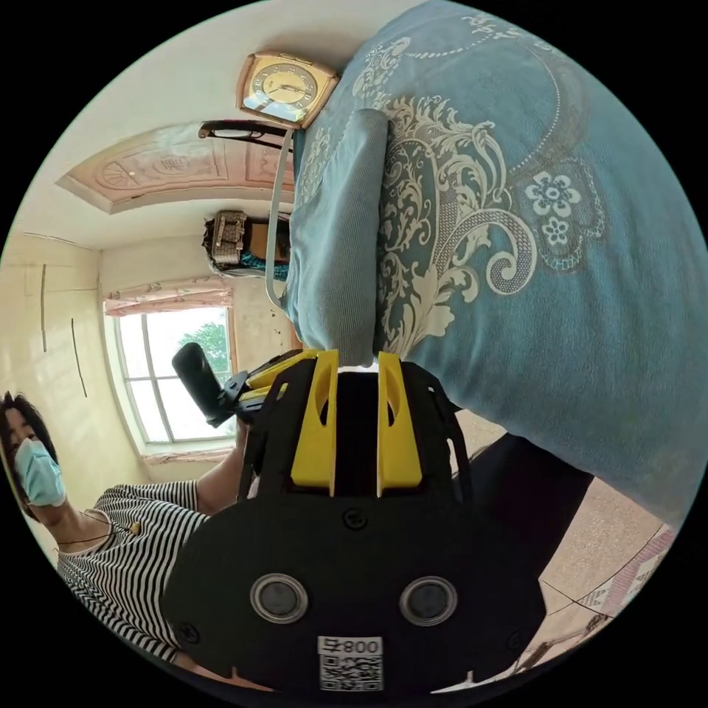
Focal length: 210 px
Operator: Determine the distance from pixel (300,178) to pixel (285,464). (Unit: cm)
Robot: 105.0 cm
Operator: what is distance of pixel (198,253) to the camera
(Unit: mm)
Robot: 2221 mm
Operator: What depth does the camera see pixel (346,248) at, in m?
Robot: 0.246 m
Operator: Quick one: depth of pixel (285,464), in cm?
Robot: 6.2 cm
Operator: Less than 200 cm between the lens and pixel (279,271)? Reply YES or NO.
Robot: NO
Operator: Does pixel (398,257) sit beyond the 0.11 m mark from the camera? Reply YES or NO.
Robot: YES
